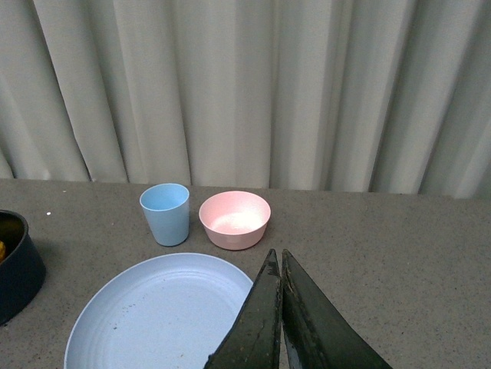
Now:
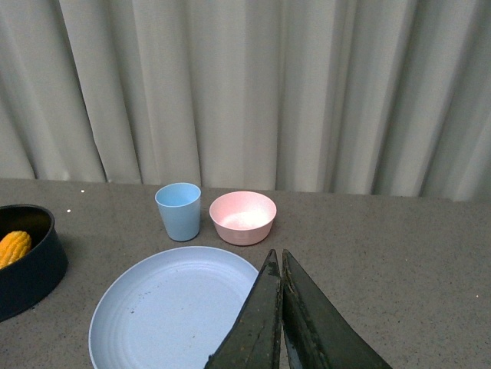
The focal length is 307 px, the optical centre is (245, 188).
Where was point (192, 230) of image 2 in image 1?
[181, 234]
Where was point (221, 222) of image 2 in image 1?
[211, 226]
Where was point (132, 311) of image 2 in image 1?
[115, 327]
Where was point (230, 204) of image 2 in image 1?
[221, 205]
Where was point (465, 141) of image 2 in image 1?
[467, 136]
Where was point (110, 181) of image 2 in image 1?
[94, 179]
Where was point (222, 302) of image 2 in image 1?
[212, 315]
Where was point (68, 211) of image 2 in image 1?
[48, 213]
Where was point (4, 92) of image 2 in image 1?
out of view
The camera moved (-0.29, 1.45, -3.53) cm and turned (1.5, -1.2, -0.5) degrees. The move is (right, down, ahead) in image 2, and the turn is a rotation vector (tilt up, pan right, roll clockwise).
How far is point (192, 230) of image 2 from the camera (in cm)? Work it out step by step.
Same point in image 1: (181, 234)
Lens distortion: small
Without the rotation = (181, 234) rotated by (-1.5, 1.2, 0.5) degrees = (187, 242)
Parallax in y = 242 - 230 = 12 px
Pixels from centre = 242 - 188 = 54 px
Depth = (focal length * move down - pixels from centre * move ahead) / parallax = (307 * 1.45 - 54 * (-3.53)) / 12 = (445.15 - (-190.62)) / 12 = 635.77 / 12 = 53.0 cm
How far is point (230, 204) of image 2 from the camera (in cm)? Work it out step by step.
Same point in image 1: (221, 205)
Lens distortion: small
Without the rotation = (221, 205) rotated by (-1.5, 1.2, 0.5) degrees = (227, 213)
Parallax in y = 213 - 204 = 9 px, too small to triangulate
Depth by eye ~ 59.4 cm
